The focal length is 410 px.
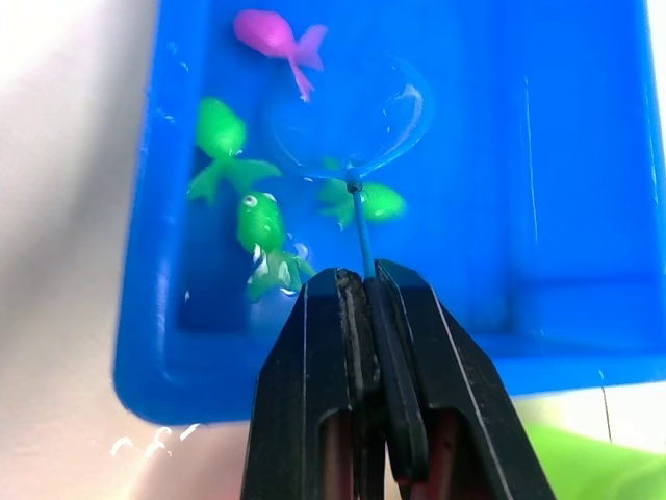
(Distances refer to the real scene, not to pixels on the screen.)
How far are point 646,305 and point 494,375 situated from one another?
0.140m

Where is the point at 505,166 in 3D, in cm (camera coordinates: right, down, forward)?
(9.0, -4.2, 21.4)

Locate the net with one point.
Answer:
(354, 129)

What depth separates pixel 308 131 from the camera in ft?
0.573

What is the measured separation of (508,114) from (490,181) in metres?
0.038

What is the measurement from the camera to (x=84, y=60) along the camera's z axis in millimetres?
147

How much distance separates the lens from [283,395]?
2.28 inches

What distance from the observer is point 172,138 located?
121mm

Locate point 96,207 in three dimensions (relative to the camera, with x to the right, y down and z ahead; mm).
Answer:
(-84, -14, 143)

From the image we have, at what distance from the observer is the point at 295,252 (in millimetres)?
163

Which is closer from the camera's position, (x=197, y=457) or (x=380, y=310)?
(x=380, y=310)

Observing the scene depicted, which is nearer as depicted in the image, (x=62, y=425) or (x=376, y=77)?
(x=62, y=425)

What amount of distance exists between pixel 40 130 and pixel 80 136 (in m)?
0.012

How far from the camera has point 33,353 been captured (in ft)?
0.422

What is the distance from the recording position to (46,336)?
131 mm

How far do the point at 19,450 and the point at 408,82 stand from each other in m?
0.211

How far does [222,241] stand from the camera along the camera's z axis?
0.153m

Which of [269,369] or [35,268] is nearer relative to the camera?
[269,369]
